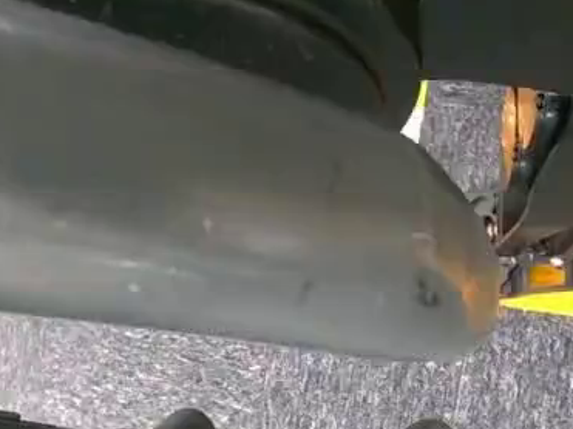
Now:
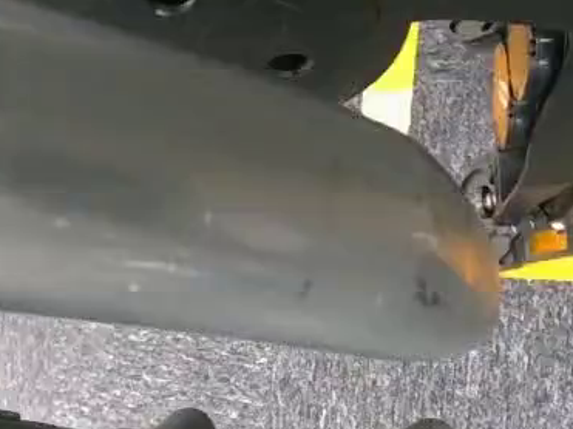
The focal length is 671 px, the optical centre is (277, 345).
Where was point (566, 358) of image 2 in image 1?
[555, 391]
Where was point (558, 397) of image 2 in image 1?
[545, 428]
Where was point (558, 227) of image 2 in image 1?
[556, 263]
